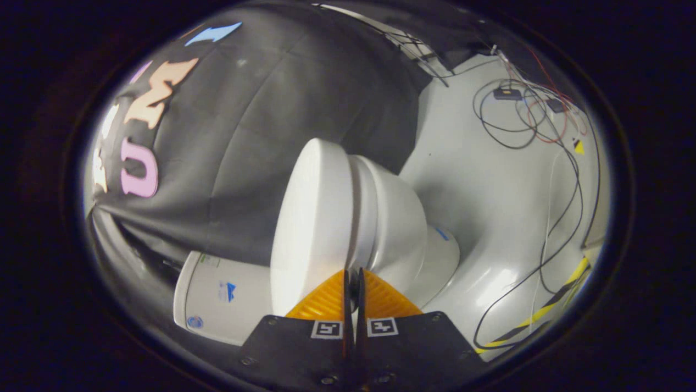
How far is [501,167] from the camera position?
371mm

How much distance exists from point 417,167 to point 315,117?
0.469 metres

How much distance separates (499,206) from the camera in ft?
1.127

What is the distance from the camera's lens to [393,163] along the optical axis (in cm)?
75.8

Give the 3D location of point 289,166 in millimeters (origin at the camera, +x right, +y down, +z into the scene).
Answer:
(-218, -125, 638)

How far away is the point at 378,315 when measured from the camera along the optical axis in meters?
0.073

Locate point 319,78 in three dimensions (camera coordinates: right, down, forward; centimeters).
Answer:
(-10.3, -47.3, 50.0)

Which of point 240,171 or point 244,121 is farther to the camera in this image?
point 240,171

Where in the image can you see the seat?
(365, 212)

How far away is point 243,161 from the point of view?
57.3cm

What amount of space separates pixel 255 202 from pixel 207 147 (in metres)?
0.330

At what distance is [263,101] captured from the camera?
49.3cm

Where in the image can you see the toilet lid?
(310, 228)

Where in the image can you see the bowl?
[400,217]

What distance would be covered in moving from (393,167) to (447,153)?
0.254 meters

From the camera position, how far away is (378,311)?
77 mm

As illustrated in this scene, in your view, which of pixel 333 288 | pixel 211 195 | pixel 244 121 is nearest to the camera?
pixel 333 288

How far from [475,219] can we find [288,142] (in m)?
0.662

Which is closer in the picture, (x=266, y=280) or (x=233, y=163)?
(x=266, y=280)

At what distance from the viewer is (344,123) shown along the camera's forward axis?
2.018 feet

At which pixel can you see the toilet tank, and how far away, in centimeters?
(215, 294), 29.6 centimeters
